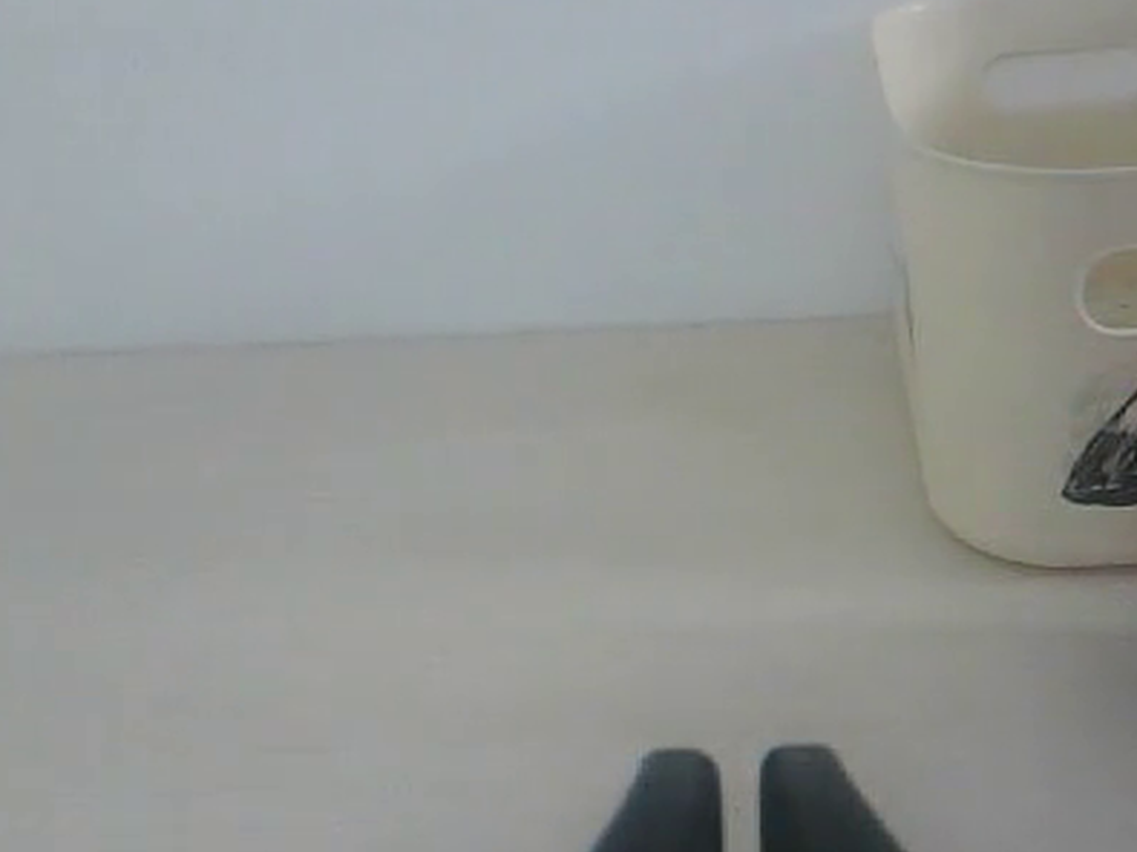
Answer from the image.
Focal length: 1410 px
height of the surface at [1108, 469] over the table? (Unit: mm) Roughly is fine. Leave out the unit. 44
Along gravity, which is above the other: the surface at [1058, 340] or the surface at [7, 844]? surface at [1058, 340]
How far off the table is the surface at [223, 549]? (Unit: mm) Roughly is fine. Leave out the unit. 0
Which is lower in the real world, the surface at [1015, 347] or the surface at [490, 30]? surface at [1015, 347]
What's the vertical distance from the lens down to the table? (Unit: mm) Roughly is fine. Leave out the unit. 271
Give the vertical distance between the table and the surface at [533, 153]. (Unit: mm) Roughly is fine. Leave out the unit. 88
